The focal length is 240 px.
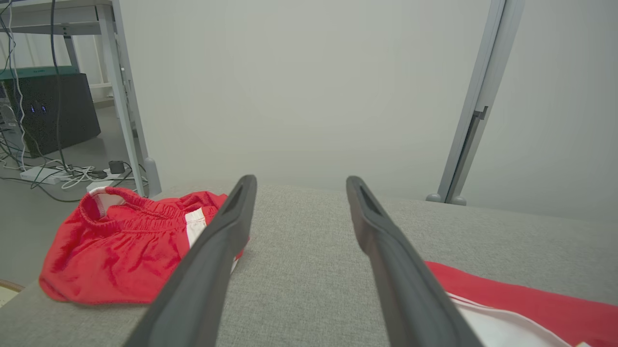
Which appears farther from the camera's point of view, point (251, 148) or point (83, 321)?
point (251, 148)

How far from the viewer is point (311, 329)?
201 millimetres

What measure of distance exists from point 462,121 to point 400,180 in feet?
0.745

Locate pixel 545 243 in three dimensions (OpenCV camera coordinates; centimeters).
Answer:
(32.8, 10.6, 31.4)

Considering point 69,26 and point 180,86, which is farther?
point 69,26

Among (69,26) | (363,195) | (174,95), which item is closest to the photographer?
(363,195)

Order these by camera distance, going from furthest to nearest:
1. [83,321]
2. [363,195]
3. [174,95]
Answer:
[174,95]
[83,321]
[363,195]

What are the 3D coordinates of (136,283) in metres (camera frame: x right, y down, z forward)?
(-0.170, 0.114, 0.226)

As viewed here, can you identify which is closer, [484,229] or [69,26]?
[484,229]

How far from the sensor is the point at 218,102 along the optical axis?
722 mm

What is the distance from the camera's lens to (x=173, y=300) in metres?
0.055

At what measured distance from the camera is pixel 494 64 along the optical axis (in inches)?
21.91

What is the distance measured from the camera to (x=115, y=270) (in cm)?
23.7

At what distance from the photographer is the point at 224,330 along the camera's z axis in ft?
0.652

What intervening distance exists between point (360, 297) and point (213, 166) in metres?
0.716

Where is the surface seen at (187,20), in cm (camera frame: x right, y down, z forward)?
(-33.6, -41.1, 63.8)

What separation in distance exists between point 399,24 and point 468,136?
0.352 m

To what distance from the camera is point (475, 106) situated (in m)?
0.605

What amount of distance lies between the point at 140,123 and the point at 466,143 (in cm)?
104.2

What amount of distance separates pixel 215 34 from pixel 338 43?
0.341 meters

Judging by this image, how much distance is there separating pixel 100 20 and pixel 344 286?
3.885ft

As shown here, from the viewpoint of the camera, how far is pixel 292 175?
775 millimetres

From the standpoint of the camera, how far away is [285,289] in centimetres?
23.6
